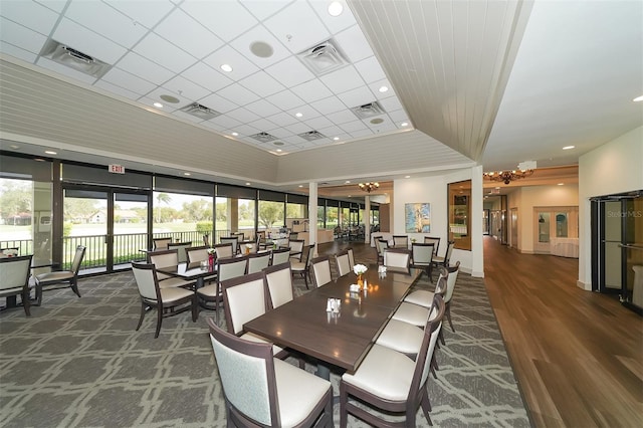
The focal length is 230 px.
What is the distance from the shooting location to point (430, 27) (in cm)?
199

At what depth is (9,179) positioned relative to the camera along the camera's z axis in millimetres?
4859

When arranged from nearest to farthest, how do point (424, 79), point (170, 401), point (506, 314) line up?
point (170, 401) → point (424, 79) → point (506, 314)

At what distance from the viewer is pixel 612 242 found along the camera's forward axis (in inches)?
175

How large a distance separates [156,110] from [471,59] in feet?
17.3

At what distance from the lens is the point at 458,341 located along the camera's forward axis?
288cm

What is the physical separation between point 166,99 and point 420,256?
6226 millimetres

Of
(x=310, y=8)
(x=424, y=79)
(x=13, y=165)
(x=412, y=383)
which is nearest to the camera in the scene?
(x=412, y=383)

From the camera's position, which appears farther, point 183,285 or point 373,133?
point 373,133

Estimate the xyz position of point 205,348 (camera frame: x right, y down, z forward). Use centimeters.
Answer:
(-138, 160, 270)

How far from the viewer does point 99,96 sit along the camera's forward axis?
382cm

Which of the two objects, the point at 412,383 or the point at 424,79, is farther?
the point at 424,79

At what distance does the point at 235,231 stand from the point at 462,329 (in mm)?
8811

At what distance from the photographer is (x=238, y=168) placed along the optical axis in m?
7.43

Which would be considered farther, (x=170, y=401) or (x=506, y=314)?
(x=506, y=314)

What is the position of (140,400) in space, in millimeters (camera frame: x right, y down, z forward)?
(-1553, 1597, 1938)

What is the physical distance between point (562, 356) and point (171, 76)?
6.26m

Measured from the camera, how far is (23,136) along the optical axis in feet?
13.0

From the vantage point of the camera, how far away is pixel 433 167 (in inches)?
244

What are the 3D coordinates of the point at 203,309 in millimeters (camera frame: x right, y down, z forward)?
(-2005, 1630, 3844)

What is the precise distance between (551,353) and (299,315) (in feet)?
10.0

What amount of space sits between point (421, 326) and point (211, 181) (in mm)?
8492

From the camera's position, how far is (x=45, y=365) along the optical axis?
2381mm
